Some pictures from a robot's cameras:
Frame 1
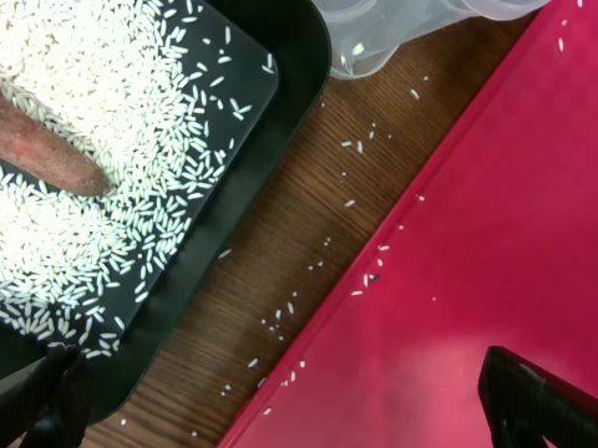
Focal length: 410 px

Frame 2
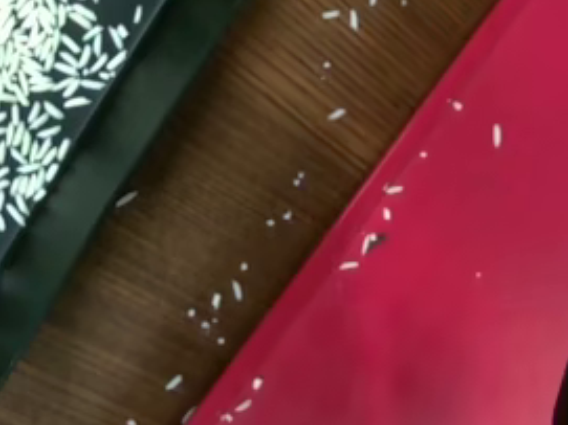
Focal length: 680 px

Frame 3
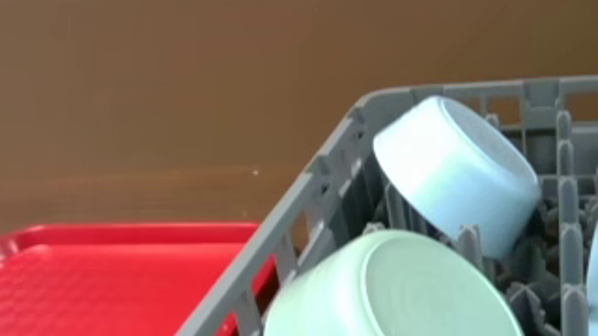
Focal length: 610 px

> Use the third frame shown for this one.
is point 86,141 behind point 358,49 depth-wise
yes
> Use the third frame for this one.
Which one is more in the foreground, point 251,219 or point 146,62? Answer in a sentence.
It's point 251,219.
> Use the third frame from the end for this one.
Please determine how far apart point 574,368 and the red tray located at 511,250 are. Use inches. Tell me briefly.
Straight line: 4.1 inches.
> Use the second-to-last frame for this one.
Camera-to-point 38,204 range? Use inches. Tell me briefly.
Maybe 7.2 inches.
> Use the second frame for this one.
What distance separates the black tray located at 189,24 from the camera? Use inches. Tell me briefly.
About 6.7 inches.
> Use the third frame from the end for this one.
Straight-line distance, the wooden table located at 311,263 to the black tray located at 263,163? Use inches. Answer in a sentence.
I'd say 2.6 inches.
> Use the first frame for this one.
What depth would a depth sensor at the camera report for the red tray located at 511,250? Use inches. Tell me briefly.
Roughly 9.7 inches.
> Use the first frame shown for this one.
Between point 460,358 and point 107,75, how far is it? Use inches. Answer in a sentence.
I'd say 9.5 inches.
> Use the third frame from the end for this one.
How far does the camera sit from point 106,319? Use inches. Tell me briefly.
About 7.1 inches.
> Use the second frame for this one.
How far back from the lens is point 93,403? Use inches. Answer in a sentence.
It's about 8.1 inches away.
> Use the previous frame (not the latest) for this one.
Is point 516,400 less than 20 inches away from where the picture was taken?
yes
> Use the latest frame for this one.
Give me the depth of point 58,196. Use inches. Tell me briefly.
Looks like 28.4 inches.
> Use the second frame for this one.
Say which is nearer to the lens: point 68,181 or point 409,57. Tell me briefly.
Point 68,181, I think.
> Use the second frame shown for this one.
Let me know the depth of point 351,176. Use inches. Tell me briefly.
8.6 inches or so.
